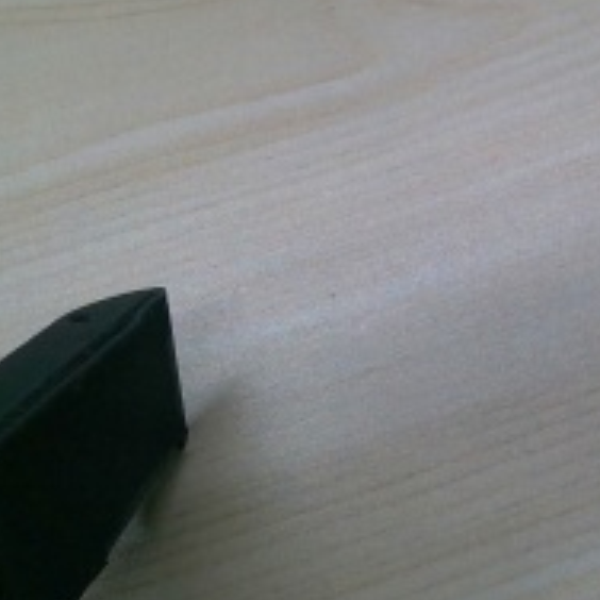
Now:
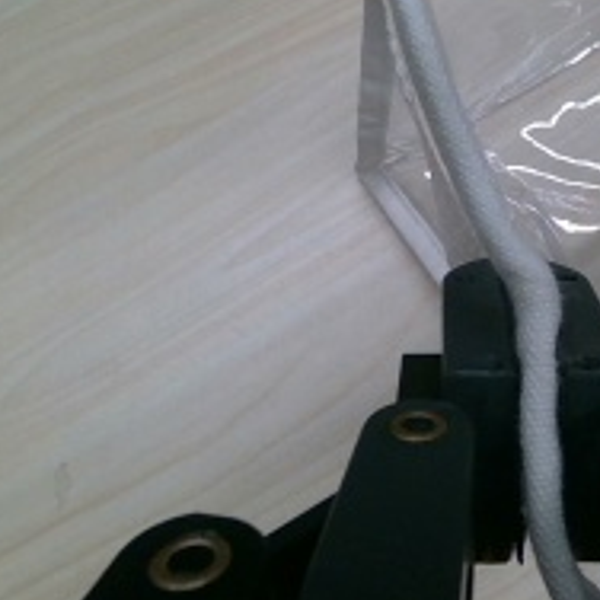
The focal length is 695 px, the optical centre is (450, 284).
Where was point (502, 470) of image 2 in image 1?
moved
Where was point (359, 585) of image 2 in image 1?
on the gripper
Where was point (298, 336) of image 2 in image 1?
out of view
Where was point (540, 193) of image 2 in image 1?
out of view
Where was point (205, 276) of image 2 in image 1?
out of view
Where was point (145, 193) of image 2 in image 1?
out of view
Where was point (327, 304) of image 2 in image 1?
out of view
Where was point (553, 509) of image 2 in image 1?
moved
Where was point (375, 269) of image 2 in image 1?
out of view
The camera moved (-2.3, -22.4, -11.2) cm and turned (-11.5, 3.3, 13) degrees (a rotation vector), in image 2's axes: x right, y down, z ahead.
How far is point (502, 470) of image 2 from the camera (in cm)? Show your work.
Same point in image 1: it moved, so can't triangulate
Estimated depth ≈ 8.6 cm
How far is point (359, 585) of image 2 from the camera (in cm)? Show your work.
Same point in image 1: it moves with the camera, so can't triangulate
Estimated depth ≈ 5.4 cm
